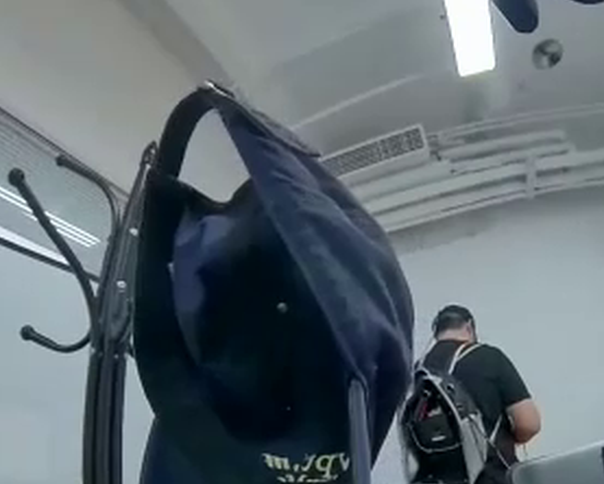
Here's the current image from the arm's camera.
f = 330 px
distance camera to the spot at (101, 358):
0.4 m.
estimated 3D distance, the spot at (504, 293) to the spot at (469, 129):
1.2 m.
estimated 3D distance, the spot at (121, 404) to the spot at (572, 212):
2.8 m.
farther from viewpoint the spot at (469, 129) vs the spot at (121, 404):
The spot at (469, 129).
